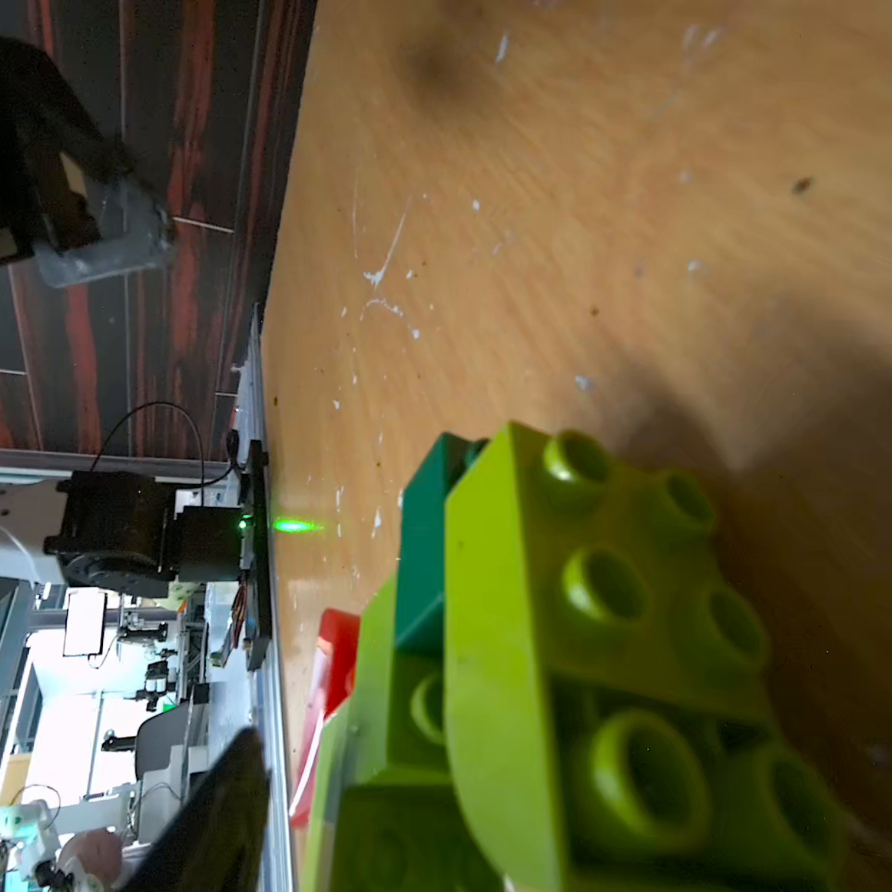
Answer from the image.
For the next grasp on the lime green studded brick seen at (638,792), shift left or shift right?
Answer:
Right.
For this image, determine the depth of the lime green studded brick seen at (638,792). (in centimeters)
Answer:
4.4 cm.
